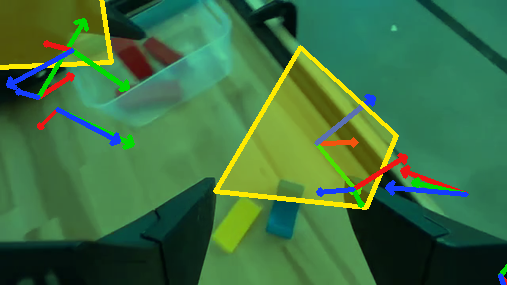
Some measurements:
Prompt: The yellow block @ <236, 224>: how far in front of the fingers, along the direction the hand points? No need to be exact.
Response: 15 cm

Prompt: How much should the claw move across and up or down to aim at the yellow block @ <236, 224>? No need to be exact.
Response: Left 4 cm; down 14 cm

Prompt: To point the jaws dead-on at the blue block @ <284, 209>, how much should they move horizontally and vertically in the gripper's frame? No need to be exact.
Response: Right 2 cm; down 13 cm

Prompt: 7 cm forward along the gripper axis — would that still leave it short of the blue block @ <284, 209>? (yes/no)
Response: Yes

